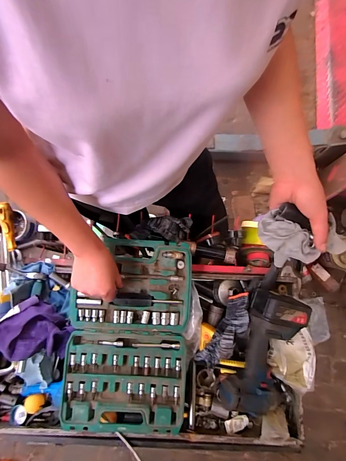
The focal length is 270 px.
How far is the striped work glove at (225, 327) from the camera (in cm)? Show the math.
Edges: (248, 293), (206, 365)
True size across the view ~ 18.0 cm
Size in pixels = sqrt((248 - 206)**2 + (365 - 293)**2) = 83 px
Depth = focal length * true size / size in pixels = 270 * 18.0 / 83 = 58.6 cm
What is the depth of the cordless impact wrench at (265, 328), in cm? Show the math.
Edges: (287, 295), (242, 412)
True size across the view ~ 26.1 cm
Size in pixels = sqrt((287 - 242)**2 + (412 - 295)**2) = 125 px
Depth = focal length * true size / size in pixels = 270 * 26.1 / 125 = 56.4 cm
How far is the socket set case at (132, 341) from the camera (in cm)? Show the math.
Edges: (135, 240), (122, 433)
True size across the view ~ 40.3 cm
Size in pixels = sqrt((135 - 122)**2 + (433 - 240)**2) = 193 px
Depth = focal length * true size / size in pixels = 270 * 40.3 / 193 = 56.4 cm
